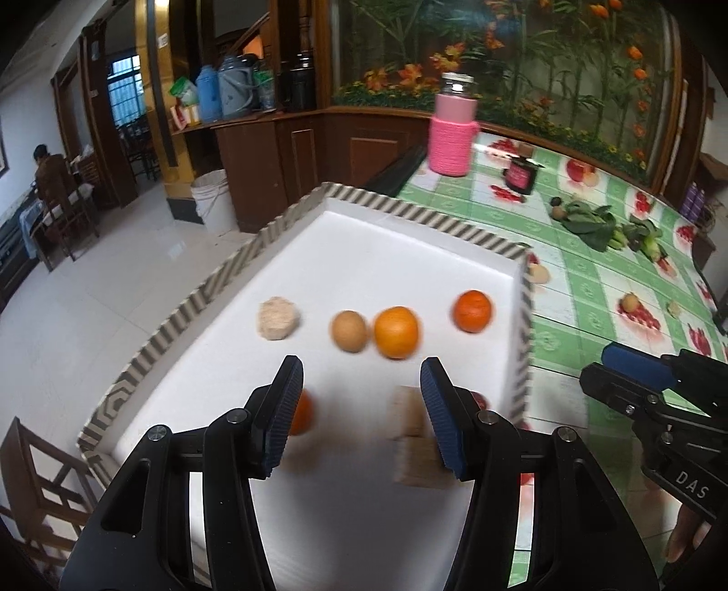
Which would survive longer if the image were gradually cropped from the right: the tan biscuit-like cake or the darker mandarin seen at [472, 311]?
the tan biscuit-like cake
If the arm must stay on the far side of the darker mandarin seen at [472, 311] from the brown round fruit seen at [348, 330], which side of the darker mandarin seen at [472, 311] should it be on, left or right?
right
